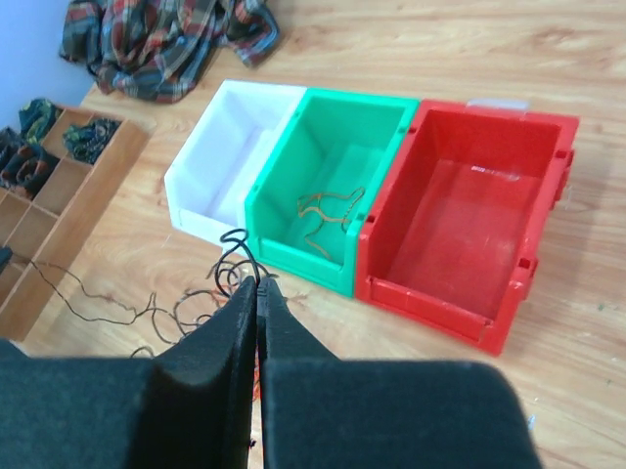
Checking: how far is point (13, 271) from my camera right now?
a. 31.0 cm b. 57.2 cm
b.

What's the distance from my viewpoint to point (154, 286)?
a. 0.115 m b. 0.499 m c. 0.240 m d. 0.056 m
b.

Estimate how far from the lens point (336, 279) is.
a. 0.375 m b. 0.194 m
a.

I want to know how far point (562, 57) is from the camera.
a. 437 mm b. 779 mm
a.

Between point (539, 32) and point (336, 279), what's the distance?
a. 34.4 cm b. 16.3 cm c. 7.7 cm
a.

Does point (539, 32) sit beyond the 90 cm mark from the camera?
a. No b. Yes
a.

